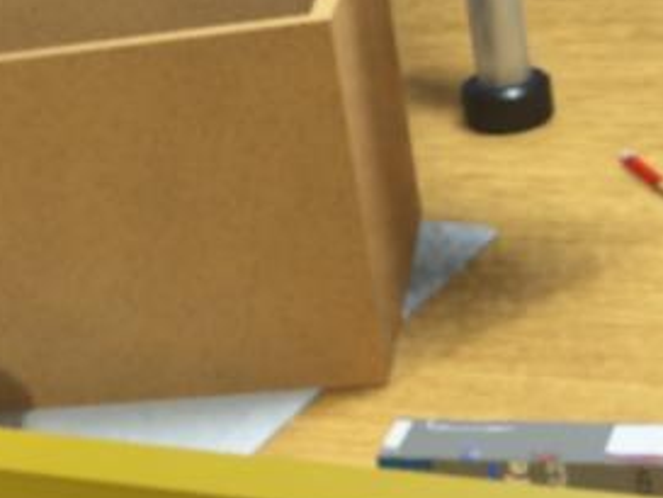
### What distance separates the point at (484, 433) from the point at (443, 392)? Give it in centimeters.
About 15.6 cm.

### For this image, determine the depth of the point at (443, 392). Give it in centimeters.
Approximately 118.4 cm.

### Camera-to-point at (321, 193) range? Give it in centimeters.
115.6 cm.

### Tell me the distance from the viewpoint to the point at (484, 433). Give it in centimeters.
About 102.8 cm.

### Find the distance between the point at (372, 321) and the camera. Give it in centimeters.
Around 118.3 cm.

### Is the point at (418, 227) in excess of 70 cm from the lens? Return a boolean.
true

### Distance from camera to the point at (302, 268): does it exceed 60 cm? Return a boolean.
true

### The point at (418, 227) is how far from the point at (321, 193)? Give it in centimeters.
Close to 26.1 cm.

